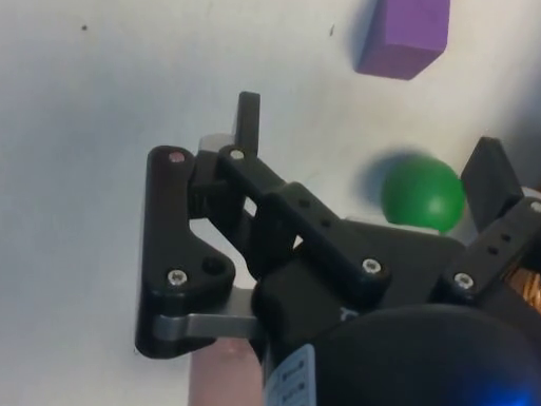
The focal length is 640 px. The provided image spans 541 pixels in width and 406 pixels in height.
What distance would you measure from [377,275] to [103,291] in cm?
29.6

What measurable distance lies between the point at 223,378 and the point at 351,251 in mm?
246

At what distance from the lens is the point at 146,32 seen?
11.92 inches

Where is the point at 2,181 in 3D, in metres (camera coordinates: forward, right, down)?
(0.348, -0.144, -0.011)

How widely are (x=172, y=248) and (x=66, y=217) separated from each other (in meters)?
0.236

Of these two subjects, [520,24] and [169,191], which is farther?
[520,24]

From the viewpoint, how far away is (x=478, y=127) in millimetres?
344

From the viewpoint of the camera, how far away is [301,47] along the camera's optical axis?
312 mm

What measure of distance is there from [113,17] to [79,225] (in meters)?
0.126

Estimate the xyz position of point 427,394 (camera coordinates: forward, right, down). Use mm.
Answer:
(104, 26, 31)

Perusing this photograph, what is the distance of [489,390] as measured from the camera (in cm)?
10.5

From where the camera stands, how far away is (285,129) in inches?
13.32

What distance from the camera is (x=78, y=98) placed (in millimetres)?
321

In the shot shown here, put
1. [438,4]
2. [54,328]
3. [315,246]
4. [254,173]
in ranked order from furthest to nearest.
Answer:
[54,328] → [438,4] → [254,173] → [315,246]

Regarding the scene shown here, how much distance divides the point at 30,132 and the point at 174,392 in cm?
22.8

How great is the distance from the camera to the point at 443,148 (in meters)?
0.351

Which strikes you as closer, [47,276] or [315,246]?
[315,246]

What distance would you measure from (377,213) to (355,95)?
0.079 metres

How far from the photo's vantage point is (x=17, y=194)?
354 millimetres

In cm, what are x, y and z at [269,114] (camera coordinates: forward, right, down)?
(33.3, -0.1, -4.6)

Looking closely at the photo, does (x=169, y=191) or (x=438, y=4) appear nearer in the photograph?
(x=169, y=191)

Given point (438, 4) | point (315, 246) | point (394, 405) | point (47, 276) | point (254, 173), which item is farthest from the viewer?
point (47, 276)

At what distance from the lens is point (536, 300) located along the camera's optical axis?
1.079ft
